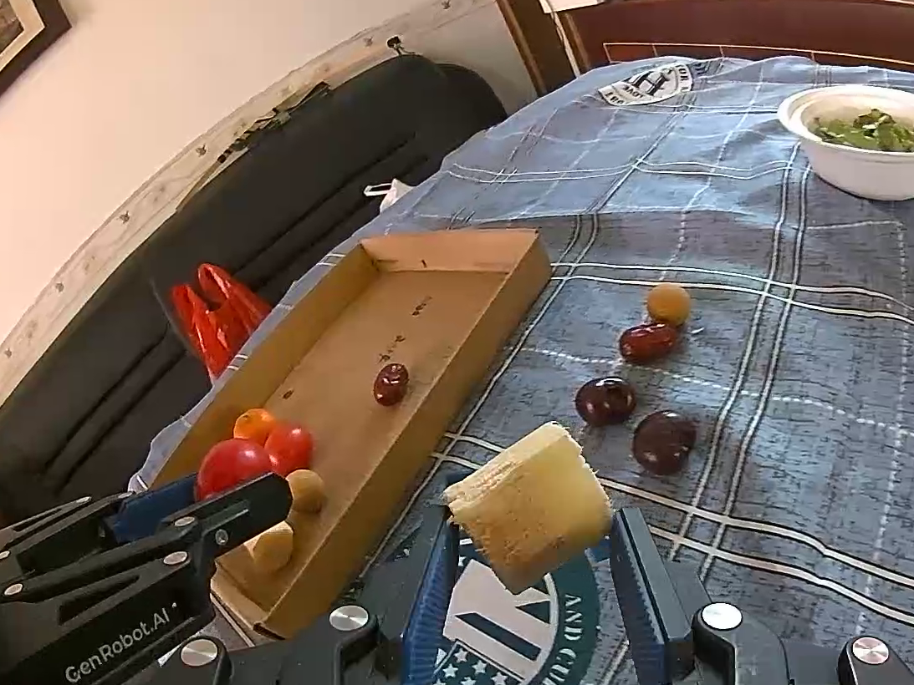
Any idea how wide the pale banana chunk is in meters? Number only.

0.032

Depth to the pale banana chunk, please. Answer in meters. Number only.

0.112

